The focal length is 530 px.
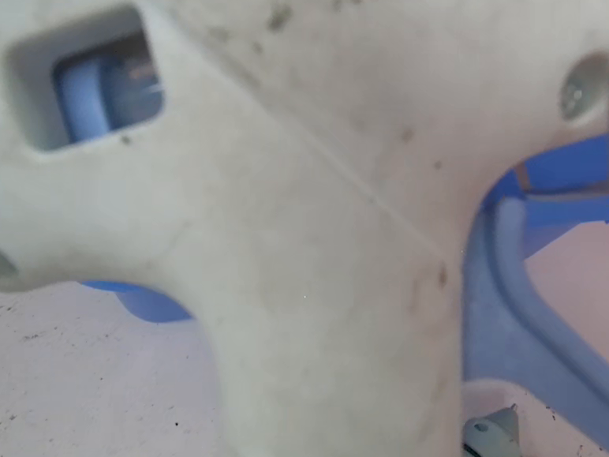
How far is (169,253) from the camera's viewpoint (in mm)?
66

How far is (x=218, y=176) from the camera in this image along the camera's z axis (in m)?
0.062

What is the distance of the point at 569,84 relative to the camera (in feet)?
0.194

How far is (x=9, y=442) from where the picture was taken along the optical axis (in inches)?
12.51

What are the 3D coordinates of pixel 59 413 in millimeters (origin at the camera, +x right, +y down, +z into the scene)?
(-146, 104, 330)

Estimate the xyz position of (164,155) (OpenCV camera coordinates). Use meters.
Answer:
(-0.016, -0.008, 0.063)

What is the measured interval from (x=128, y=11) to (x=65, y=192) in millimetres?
21

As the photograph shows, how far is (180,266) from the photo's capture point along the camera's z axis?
0.218 ft

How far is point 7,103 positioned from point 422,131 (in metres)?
0.048

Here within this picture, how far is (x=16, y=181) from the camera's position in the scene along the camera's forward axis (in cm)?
6.7

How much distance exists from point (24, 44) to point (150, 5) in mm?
16

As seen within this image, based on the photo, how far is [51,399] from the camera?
332 millimetres

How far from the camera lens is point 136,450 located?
0.326 m

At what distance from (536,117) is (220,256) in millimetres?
40

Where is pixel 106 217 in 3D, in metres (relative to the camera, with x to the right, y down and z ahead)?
(-0.023, -0.001, 0.066)

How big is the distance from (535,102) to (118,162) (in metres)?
0.049

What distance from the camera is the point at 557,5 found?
56mm
